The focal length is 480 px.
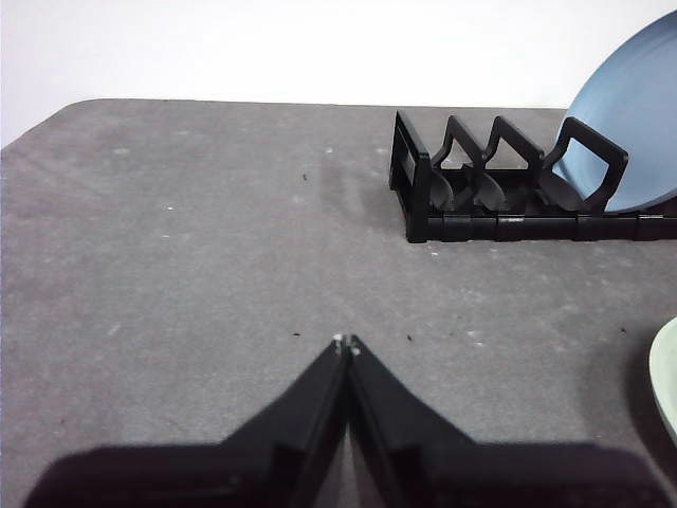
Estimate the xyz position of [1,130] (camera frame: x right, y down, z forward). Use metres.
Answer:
(-0.520, -0.188, 0.726)

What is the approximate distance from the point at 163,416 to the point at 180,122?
0.484m

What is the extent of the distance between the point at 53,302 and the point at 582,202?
0.423 meters

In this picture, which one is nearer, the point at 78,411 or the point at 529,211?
the point at 78,411

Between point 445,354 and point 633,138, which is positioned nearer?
point 445,354

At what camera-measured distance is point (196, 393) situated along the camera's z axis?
0.265m

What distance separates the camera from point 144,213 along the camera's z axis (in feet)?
1.405

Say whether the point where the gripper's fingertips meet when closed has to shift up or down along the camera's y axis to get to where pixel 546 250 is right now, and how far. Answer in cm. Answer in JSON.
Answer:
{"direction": "up", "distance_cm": 3.1}

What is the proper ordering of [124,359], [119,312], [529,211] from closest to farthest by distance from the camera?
1. [124,359]
2. [119,312]
3. [529,211]

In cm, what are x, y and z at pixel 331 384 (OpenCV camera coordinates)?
(-0.3, 2.7, 10.0)

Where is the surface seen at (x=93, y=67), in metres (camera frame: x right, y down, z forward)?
(-0.364, -0.271, 0.696)

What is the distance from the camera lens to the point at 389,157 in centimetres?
56.9

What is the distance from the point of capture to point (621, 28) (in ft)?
2.348

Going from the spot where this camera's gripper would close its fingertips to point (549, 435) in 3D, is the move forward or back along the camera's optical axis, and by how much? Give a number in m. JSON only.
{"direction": "forward", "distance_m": 0.120}

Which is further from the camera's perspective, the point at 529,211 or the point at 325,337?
the point at 529,211

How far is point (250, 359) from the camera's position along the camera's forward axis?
0.943ft

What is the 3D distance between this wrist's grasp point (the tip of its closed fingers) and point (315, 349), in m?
0.167

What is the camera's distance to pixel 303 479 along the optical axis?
0.240 ft

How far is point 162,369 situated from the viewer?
278mm

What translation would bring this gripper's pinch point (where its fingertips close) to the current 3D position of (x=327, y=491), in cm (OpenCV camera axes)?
(-0.4, 2.0, -3.6)

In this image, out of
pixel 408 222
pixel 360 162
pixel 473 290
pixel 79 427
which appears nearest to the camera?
pixel 79 427

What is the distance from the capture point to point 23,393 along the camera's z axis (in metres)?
0.260

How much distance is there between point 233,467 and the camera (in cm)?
5.4

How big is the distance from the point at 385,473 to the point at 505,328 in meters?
0.266

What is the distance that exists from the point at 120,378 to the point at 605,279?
347mm

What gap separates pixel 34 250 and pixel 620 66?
559mm
